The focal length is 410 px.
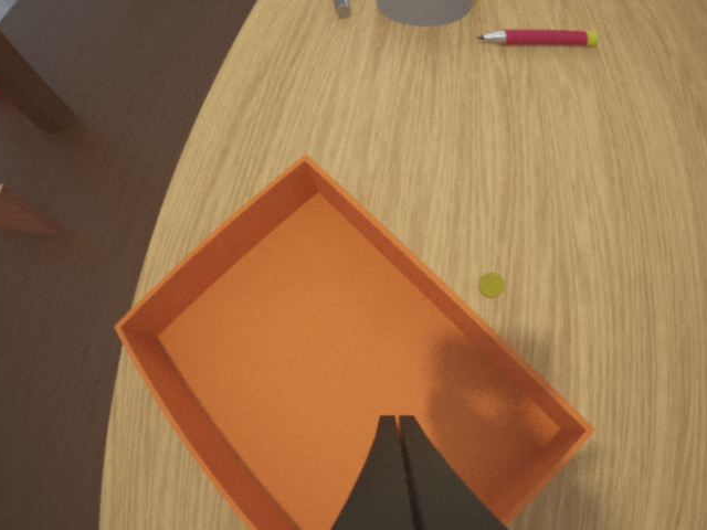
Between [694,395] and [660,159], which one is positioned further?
[660,159]

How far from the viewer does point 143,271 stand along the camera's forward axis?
1.042 ft

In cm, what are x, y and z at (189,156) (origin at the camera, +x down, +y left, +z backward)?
(-10.0, 15.3, -35.3)

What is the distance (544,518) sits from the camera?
8.34 inches

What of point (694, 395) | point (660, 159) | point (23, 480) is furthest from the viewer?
point (23, 480)

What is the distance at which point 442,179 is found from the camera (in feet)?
1.01

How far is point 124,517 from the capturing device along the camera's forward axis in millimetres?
247

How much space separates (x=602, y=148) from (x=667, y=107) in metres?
0.12

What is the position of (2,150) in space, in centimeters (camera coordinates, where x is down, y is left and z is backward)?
(-64.6, 203.1, -170.2)

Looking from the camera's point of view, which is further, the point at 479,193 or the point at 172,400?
the point at 479,193

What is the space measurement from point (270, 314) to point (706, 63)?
55.6 cm

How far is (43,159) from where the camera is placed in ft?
5.16

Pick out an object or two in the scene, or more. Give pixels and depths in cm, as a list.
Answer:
- marker (542, 36): 33.5 cm
- tray (333, 356): 26.9 cm
- coin (491, 285): 27.1 cm

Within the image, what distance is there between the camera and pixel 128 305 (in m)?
1.22

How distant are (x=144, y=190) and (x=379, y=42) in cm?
128.1

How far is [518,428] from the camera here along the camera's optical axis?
0.23 meters

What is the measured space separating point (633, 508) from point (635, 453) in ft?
0.13

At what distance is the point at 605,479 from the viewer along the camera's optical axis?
21.3 centimetres
